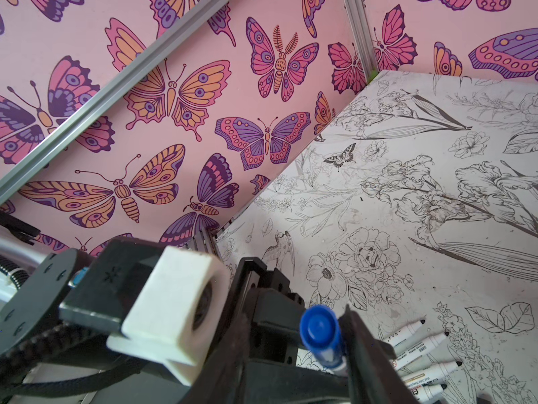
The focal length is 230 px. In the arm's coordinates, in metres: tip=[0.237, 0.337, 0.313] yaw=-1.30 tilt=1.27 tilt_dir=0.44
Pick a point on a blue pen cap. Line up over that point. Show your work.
Blue pen cap: pixel (319, 330)
Spot straight below the gripper: (407, 393)
Error right in the picture ≈ 0.016 m (measured parallel to the ground, though from here the point appears left of the landing spot)
Error up in the picture ≈ -0.006 m (measured parallel to the ground, though from here the point appears above the landing spot)
Picture right, in the arm's axes = (cos(yaw), sin(yaw)) = (cos(-1.30), sin(-1.30)) = (0.267, -0.964)
Picture up, in the arm's axes = (-sin(yaw), cos(yaw)) = (0.964, 0.267)
Move = error right * picture right + error up * picture up = 0.016 * (0.267, -0.964) + (-0.006) * (0.964, 0.267) = (-0.002, -0.017) m
Target = tip + move = (0.237, 0.337) + (-0.002, -0.017) = (0.235, 0.320) m
Distance to move = sqrt((-0.002)^2 + (-0.017)^2) = 0.017 m
Already lined up (within 0.02 m)? 0.017 < 0.02, so yes
